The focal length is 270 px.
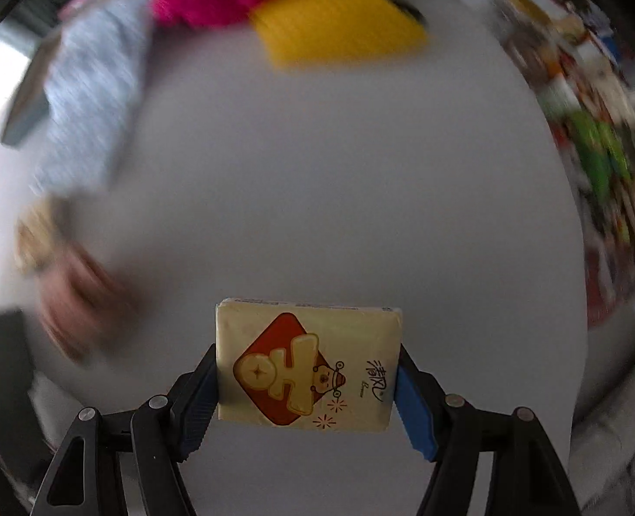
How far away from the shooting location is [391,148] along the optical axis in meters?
0.13

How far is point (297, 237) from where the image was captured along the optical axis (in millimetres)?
122

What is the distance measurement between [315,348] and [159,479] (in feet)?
0.20

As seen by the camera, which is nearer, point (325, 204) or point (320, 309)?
point (320, 309)

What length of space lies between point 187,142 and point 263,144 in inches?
1.77

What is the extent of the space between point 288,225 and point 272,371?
66 mm

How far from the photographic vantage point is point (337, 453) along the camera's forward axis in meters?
0.12

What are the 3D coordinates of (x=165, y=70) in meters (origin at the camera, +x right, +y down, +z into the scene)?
(-0.104, -0.137, 0.132)

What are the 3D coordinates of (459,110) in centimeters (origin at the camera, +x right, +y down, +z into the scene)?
(8.8, -9.3, 13.1)

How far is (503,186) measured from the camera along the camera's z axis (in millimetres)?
128

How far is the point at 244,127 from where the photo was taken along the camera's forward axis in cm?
12.9

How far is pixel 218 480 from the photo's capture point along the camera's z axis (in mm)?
113

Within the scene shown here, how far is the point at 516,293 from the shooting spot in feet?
0.40

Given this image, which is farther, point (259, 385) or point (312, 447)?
point (312, 447)

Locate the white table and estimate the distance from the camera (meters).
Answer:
(312,200), 0.124 meters

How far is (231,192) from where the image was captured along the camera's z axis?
12.5 cm

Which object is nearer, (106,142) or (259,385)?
(259,385)

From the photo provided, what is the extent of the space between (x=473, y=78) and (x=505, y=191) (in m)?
0.09
